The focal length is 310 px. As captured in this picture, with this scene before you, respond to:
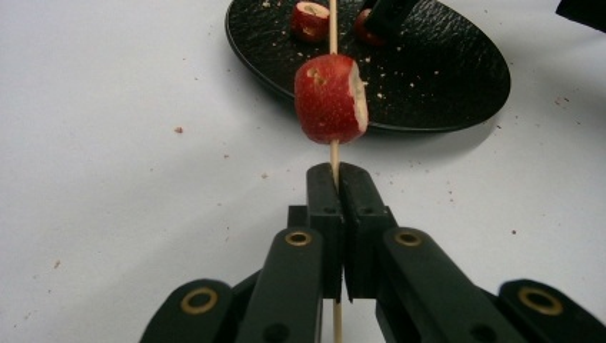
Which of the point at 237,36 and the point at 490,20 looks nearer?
the point at 237,36

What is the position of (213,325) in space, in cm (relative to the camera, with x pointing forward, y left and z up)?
(5.1, 1.5, -2.5)

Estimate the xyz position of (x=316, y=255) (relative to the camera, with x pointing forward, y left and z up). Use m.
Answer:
(0.065, -0.003, -0.017)

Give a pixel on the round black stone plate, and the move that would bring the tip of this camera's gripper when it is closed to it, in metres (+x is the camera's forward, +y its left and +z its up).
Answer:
(445,86), offset (0.104, -0.090, 0.067)

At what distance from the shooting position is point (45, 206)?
13.6 cm

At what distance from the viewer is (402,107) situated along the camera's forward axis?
19.1 cm

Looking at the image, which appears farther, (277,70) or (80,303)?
(277,70)

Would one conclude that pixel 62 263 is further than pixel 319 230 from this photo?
Yes

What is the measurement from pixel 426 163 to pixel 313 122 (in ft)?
0.387

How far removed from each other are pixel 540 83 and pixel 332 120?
26.9 cm

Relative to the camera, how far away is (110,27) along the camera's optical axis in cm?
22.5

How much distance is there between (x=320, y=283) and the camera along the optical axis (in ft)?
0.194

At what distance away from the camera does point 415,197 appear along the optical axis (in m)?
0.167

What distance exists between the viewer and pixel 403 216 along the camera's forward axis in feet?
0.522

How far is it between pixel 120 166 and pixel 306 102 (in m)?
0.114

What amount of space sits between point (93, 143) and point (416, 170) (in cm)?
17.6

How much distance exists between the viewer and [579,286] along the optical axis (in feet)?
0.485

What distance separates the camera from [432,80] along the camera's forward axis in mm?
222

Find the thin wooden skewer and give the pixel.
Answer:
[332, 152]
